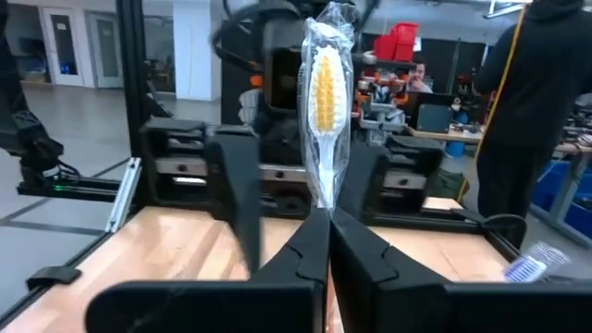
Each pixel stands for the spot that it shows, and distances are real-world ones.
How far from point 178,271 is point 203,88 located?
15.013 feet

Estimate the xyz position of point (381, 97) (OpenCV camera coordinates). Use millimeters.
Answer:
(589, -490, 2087)

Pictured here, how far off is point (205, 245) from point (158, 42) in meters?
4.75

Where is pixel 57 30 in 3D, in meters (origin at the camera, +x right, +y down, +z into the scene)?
(-3.517, -2.007, 4.345)

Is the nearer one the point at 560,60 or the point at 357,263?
the point at 357,263

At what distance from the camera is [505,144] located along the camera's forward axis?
1523 millimetres

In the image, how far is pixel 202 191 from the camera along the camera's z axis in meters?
0.21

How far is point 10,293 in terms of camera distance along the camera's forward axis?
1411 millimetres

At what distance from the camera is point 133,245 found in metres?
0.50

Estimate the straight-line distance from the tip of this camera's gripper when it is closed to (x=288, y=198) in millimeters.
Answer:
102

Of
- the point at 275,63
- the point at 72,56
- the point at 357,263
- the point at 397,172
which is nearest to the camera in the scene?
the point at 357,263

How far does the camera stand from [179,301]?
0.114 feet

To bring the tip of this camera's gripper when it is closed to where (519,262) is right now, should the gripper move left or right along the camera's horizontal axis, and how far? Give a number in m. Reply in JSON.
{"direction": "right", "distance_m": 0.186}

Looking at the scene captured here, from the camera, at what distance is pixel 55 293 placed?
392mm

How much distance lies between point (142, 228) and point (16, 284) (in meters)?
1.51

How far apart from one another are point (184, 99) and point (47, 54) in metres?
2.07

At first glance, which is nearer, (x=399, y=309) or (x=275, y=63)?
(x=399, y=309)

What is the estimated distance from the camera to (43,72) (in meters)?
4.43

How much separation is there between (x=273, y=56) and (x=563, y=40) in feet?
5.68

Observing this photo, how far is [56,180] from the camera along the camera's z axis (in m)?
0.65

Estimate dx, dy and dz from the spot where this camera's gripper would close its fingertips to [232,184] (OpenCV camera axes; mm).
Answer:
(-44, -10, 45)

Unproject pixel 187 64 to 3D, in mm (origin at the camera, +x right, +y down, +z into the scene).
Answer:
(-1671, -1570, 4522)

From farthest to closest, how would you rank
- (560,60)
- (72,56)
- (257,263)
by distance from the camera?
(72,56), (560,60), (257,263)

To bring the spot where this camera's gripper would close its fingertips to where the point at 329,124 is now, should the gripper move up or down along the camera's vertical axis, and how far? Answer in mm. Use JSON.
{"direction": "up", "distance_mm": 36}

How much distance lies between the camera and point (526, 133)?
145.5cm

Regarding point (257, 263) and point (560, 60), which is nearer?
point (257, 263)

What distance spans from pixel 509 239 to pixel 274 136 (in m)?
0.64
